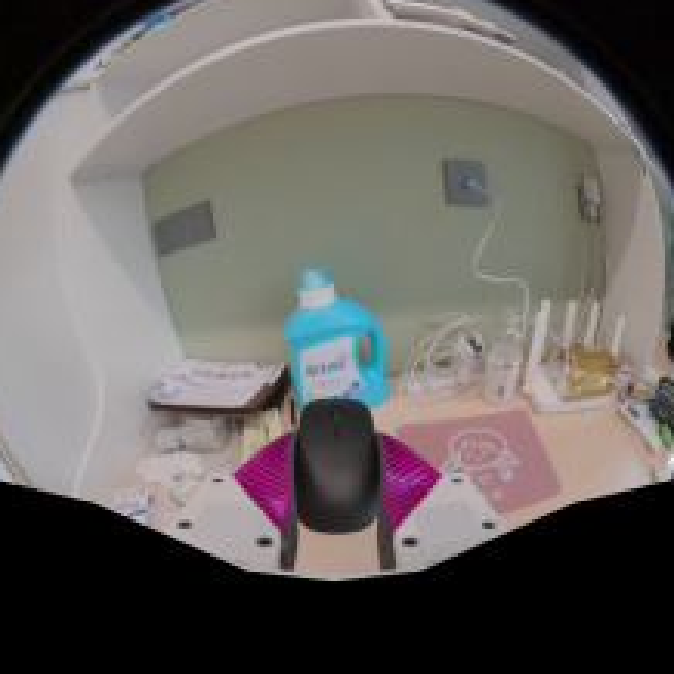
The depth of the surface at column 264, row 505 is 0.080m.
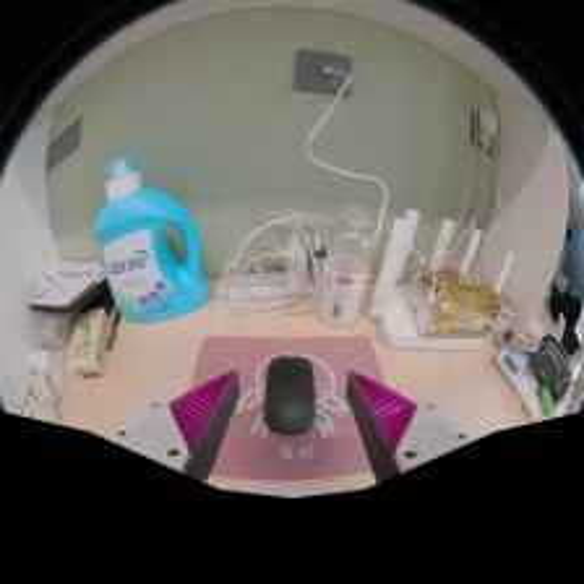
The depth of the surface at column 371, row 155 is 0.326m.
